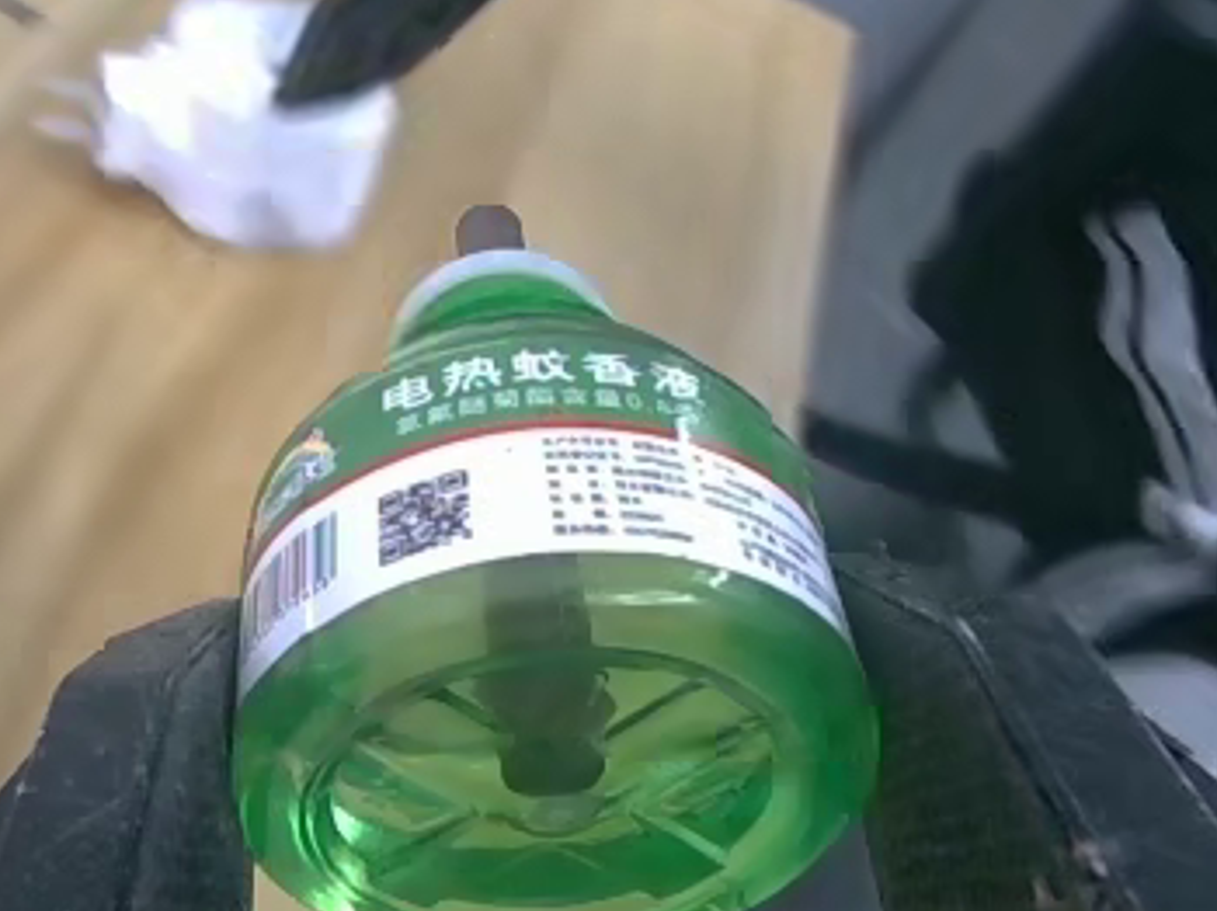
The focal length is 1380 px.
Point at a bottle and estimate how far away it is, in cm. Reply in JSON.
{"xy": [558, 704], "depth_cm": 8.3}
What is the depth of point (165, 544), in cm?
31.3
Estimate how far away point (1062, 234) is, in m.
0.933
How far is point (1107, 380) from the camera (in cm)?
93.6
